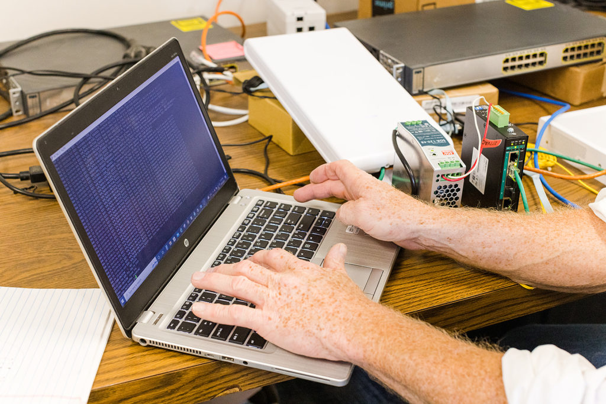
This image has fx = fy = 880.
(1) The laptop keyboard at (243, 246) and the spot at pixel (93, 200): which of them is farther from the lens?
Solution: The laptop keyboard at (243, 246)
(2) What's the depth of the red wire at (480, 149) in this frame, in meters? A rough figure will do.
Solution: Approx. 1.10m
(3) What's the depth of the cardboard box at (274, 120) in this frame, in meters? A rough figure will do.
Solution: Approx. 1.33m
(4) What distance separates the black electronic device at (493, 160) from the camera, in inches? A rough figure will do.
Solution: Approx. 43in
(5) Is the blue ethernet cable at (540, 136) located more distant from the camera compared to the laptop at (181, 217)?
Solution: Yes
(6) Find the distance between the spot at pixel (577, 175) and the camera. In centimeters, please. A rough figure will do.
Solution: Approx. 121cm
